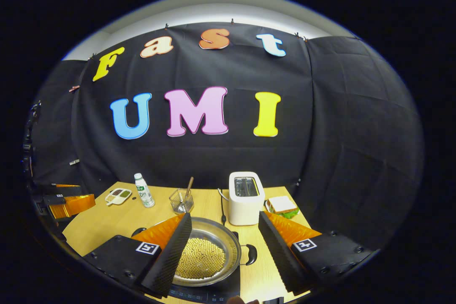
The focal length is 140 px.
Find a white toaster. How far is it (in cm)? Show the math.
Location: (248, 195)
Opposite edges: (228, 198), (264, 198)
Size in the image = 264 − 228 = 36 px
Real size ≈ 12.2 cm
Depth = focal length × real size ÷ size in the image = 140 × 12.2 ÷ 36 = 47.4 cm
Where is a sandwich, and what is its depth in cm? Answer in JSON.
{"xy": [281, 206], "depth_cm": 49.5}
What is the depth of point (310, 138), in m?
0.816
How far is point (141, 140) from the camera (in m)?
0.774
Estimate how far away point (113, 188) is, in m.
0.724
